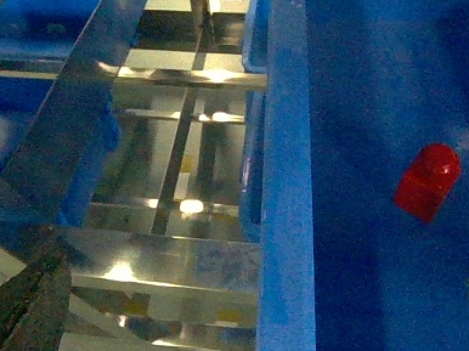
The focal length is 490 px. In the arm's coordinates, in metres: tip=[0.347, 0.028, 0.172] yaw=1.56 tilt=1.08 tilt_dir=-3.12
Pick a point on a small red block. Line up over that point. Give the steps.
Small red block: pixel (429, 181)
Where the gripper would land: (269, 332)
Error right in the picture ≈ 0.114 m
Error up in the picture ≈ 0.128 m
Picture right, in the arm's axes = (cos(yaw), sin(yaw)) = (cos(1.56), sin(1.56)) = (0.011, 1.000)
Picture up, in the arm's axes = (-sin(yaw), cos(yaw)) = (-1.000, 0.011)
Move = error right × picture right + error up × picture up = 0.114 × (0.011, 1.000) + 0.128 × (-1.000, 0.011) = (-0.127, 0.115) m
New position = tip + move = (0.347, 0.028) + (-0.127, 0.115) = (0.220, 0.143) m
Distance to move = √((-0.127)² + 0.115²) = 0.171 m
Lined up already (within 0.02 m)? 0.171 ≥ 0.02, so no
